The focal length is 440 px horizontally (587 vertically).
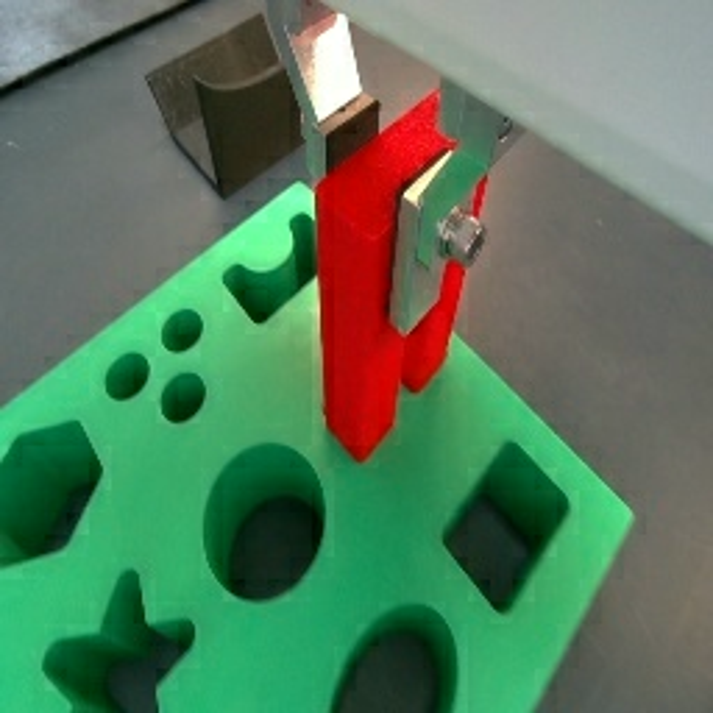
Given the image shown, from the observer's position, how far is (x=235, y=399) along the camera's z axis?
212 mm

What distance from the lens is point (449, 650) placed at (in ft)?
0.570

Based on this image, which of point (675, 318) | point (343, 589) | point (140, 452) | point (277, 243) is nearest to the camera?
point (343, 589)

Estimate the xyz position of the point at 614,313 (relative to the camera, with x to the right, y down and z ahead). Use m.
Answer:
(0.184, -0.024, 0.300)

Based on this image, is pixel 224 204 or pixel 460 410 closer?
pixel 460 410

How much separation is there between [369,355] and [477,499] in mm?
127

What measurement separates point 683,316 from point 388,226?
285mm

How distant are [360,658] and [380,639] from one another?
0.011m

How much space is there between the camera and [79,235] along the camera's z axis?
331mm

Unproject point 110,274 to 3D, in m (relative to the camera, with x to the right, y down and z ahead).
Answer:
(-0.173, -0.046, 0.315)

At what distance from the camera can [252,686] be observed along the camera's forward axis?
0.524ft

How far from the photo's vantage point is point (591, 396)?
0.271 meters

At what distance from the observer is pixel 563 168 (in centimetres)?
36.7

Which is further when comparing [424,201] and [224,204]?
[224,204]

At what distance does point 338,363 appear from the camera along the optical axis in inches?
6.48

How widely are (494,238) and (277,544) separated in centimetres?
22.9

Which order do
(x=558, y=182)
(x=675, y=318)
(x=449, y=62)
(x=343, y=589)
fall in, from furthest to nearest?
(x=558, y=182) > (x=675, y=318) > (x=343, y=589) > (x=449, y=62)

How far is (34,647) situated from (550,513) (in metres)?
0.221

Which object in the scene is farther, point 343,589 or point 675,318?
point 675,318

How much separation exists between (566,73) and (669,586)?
24.0 centimetres

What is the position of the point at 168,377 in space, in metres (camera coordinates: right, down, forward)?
(-0.090, 0.007, 0.217)

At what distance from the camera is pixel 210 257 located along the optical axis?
0.252 m

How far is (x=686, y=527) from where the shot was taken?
23.6 cm
